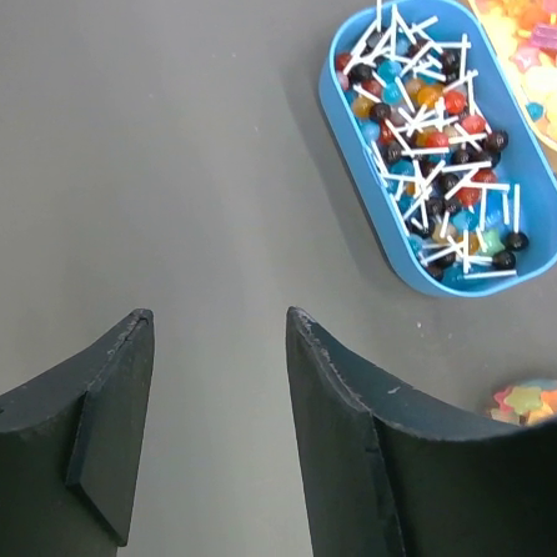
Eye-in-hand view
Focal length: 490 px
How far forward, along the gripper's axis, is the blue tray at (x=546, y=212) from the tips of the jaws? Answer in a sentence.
The fingertips would come level with the blue tray at (x=546, y=212) after a forward move of 13.4 cm.

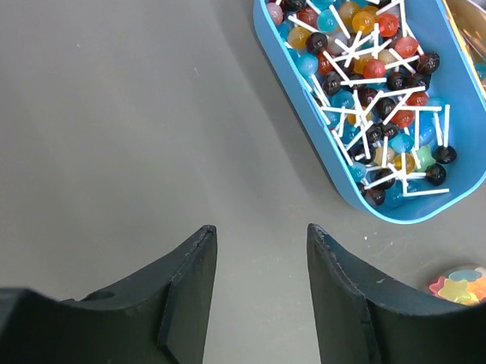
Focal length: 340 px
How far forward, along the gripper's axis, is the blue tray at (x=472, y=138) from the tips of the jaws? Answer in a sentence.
The fingertips would come level with the blue tray at (x=472, y=138) after a forward move of 9.1 cm.

